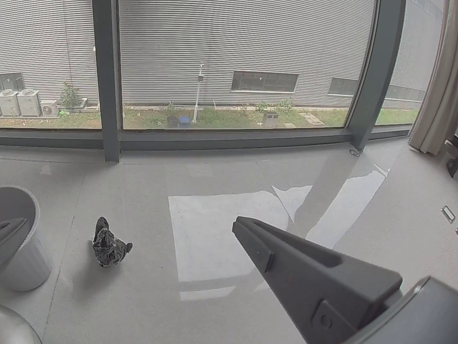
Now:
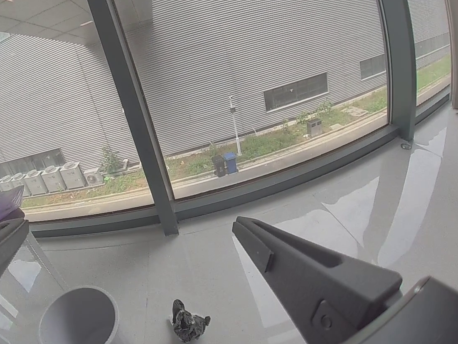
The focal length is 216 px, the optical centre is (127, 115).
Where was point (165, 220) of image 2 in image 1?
[108, 147]
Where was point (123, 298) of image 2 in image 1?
[50, 210]
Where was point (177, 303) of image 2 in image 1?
[101, 221]
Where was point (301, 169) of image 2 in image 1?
[250, 135]
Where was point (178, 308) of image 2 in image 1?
[102, 226]
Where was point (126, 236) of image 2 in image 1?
[66, 154]
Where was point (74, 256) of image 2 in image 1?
[11, 165]
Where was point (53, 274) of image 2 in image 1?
out of view
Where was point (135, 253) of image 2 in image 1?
[71, 172]
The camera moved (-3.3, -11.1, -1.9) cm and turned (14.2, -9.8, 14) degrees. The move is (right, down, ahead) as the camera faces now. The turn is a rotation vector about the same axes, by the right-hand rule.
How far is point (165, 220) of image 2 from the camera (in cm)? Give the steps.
In image 1: (108, 147)
Lens distortion: too large to triangulate
Estimated depth ≈ 86.7 cm
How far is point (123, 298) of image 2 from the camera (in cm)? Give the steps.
In image 1: (50, 210)
Lens distortion: too large to triangulate
Estimated depth ≈ 64.2 cm
